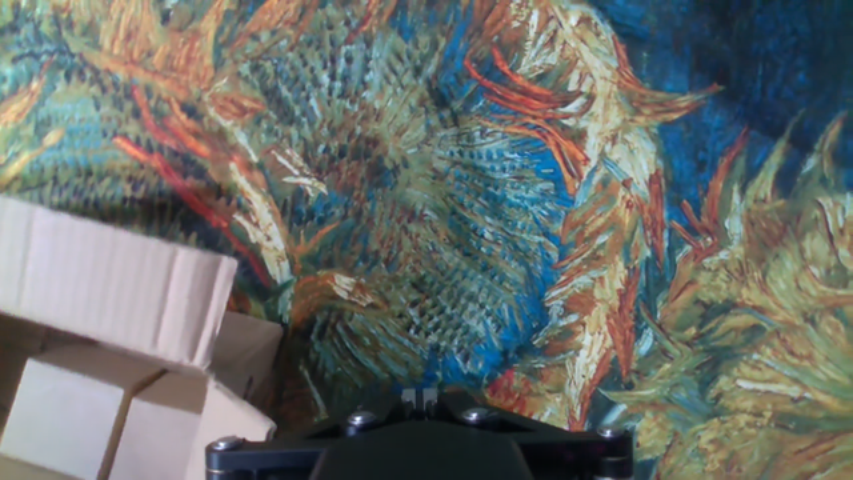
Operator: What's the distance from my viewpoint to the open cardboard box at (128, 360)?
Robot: 39.7cm
